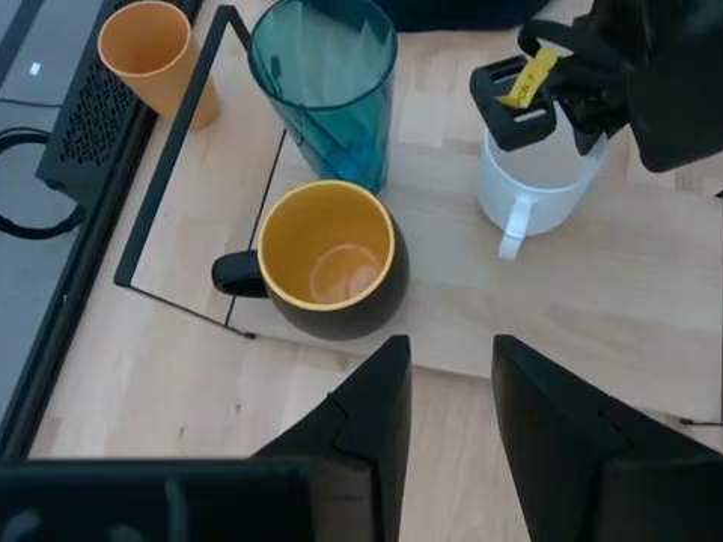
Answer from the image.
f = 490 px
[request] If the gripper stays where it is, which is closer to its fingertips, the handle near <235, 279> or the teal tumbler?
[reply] the handle
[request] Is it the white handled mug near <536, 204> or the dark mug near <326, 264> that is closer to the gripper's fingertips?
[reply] the white handled mug
